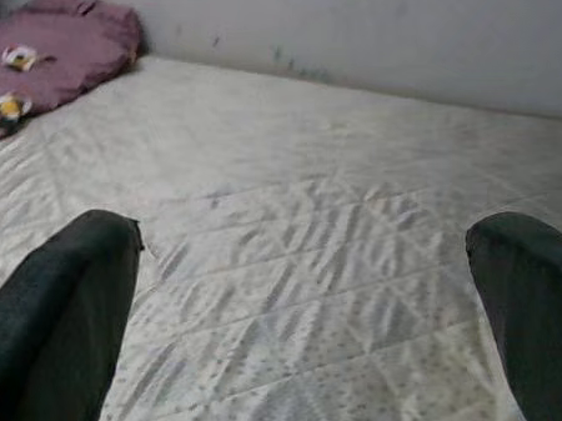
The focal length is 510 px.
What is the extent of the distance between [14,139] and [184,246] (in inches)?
20.26

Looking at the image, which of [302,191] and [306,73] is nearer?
[302,191]

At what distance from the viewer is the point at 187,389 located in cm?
54.8

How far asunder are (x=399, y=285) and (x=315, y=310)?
0.426ft

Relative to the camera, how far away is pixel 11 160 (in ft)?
3.086

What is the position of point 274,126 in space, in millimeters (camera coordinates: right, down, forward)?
(-17, -183, 1118)

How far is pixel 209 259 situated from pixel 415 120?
66.6 centimetres

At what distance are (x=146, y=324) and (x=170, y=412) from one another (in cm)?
12.9

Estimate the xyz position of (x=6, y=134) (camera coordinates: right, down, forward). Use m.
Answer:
(-0.562, -0.156, 1.026)

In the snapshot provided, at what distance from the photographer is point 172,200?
85.3 centimetres

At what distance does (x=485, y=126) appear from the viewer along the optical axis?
45.74 inches

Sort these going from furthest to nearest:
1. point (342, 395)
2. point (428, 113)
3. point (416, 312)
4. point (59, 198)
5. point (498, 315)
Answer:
point (428, 113)
point (59, 198)
point (416, 312)
point (342, 395)
point (498, 315)

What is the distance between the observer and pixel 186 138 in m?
1.050

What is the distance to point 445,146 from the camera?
42.13 inches

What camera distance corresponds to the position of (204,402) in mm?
537

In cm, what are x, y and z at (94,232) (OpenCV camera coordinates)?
(-3.1, 0.4, 8.3)

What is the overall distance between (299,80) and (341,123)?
0.287m

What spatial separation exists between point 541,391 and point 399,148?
1.007 meters

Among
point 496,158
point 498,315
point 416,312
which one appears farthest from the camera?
point 496,158

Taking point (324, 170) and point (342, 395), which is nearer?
point (342, 395)

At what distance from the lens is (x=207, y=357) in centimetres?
58.5

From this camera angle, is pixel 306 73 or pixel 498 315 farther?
pixel 306 73

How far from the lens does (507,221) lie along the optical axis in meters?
0.094
